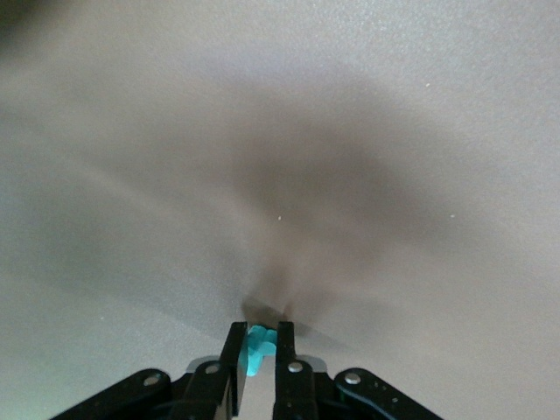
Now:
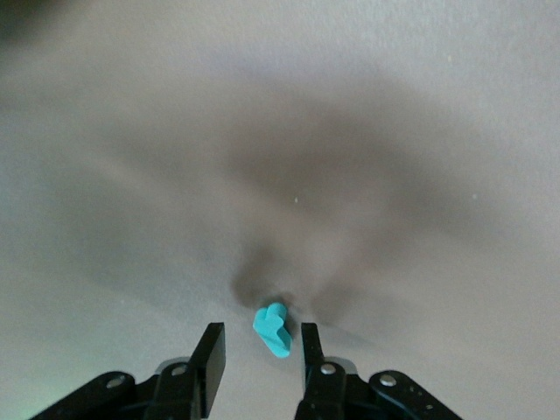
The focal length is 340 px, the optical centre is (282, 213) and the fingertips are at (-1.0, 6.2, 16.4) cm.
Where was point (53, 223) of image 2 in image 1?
[50, 230]
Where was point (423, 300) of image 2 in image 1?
[403, 309]
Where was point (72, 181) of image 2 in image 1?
[69, 188]
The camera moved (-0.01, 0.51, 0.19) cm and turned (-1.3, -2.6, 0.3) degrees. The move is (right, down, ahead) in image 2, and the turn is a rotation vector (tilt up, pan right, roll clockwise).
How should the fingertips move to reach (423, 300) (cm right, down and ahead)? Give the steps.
Same point in image 1: (403, 309)
Lens distortion: small
Without the rotation = (403, 309) rotated by (1.3, 2.6, -0.3) degrees = (420, 302)
Shift in x = 420 - 423 = -3 px, too small to triangulate
Estimated depth ≈ 14.5 cm
Right of the camera = (x - centre x) · depth / focal length = (423 - 282) · 14.5 / 340 = 6.0 cm
Down from the camera = (y - centre y) · depth / focal length = (300 - 213) · 14.5 / 340 = 3.7 cm
Offset = (right, down, depth) - fingertips = (6.0, 3.7, 14.5) - (-1.0, 6.2, 16.4) = (7.0, -2.5, -1.9) cm
Between the fingers? no
